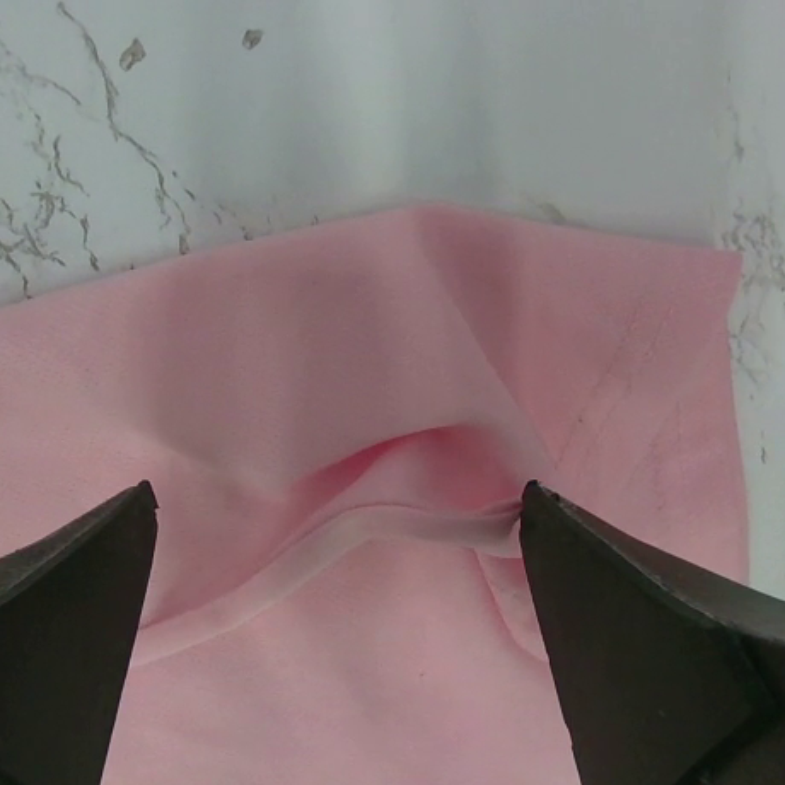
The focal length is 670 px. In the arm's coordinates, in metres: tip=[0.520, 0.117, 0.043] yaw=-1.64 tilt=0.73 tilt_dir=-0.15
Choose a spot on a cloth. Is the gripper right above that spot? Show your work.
Cloth: at (338, 400)
Where the gripper would land: (332, 488)
Offset right in the picture ≈ 0.002 m
Offset up in the picture ≈ 0.021 m
Picture right, in the arm's axes = (cos(yaw), sin(yaw)) = (cos(-1.64), sin(-1.64)) = (-0.069, -0.998)
Picture up, in the arm's axes = (-sin(yaw), cos(yaw)) = (0.998, -0.069)
Move = offset right * picture right + offset up * picture up = 0.002 * (-0.069, -0.998) + 0.021 * (0.998, -0.069) = (0.021, -0.003) m
Goal = tip + move = (0.520, 0.117) + (0.021, -0.003) = (0.541, 0.114) m
Length of the move = sqrt(0.021^2 + (-0.003)^2) = 0.021 m
Lined up (within 0.02 m)? 0.021 >= 0.02, so no
